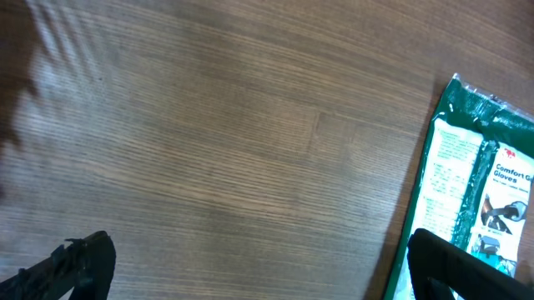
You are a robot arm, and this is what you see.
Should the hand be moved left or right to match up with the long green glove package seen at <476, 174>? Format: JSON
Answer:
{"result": "right"}
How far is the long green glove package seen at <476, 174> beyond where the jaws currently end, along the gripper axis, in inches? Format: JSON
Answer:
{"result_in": 6.2}
